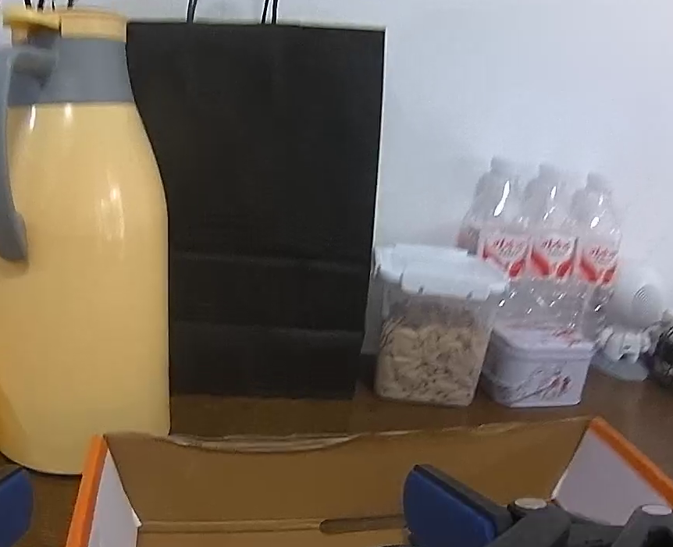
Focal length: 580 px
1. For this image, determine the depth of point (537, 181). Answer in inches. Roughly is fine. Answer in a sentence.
Point (537, 181) sits 25 in from the camera.
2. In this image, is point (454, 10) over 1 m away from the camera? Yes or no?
no
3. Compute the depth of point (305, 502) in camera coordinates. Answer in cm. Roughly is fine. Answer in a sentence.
Measured from the camera, point (305, 502) is 34 cm away.
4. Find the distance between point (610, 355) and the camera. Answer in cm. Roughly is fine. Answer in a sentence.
The distance from the camera to point (610, 355) is 67 cm.
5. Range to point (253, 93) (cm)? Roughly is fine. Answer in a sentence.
The distance from the camera to point (253, 93) is 47 cm.
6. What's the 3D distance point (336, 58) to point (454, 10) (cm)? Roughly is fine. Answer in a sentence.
The estimated distance from point (454, 10) to point (336, 58) is 20 cm.
